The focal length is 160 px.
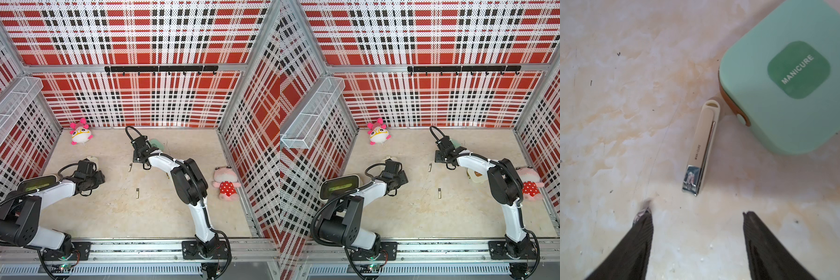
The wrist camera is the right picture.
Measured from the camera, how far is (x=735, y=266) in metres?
0.143

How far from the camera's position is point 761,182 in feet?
0.496

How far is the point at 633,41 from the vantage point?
19.9 cm

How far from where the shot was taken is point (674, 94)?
0.179 m

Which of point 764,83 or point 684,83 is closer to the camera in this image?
point 764,83

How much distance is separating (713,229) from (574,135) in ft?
0.631

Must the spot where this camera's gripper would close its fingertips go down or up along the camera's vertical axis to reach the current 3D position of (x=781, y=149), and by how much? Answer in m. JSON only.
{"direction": "up", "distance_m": 0.042}

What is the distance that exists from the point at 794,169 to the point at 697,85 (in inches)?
4.94

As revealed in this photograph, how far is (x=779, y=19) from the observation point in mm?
145

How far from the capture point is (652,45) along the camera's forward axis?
19.4 centimetres

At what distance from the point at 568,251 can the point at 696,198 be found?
152 millimetres

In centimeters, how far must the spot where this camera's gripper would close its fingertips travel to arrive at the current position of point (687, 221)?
6.5

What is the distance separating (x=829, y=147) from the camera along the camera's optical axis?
0.484 ft

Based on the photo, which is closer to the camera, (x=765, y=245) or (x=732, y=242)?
(x=765, y=245)

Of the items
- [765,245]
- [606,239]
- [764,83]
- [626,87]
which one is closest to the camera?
[765,245]

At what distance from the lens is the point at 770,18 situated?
146mm

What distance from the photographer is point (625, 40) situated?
20.2 cm

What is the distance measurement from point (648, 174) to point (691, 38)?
6.14 inches

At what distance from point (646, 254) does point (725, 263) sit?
0.091 meters

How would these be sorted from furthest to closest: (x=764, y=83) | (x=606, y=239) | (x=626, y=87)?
(x=626, y=87), (x=606, y=239), (x=764, y=83)

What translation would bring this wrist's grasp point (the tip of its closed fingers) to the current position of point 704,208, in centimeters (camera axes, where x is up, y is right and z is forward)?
(-1.2, 0.7, 5.9)

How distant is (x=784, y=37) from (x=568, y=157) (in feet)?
0.858

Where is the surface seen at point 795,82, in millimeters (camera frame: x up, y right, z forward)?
(45, 80, 134)

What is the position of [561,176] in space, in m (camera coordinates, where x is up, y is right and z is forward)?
(-0.041, -0.165, 0.183)

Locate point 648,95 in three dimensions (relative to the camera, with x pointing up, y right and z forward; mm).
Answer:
(49, -60, 183)

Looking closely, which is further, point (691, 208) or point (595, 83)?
point (595, 83)

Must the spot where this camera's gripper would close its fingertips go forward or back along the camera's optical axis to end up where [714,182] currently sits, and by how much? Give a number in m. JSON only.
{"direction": "forward", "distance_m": 0.061}
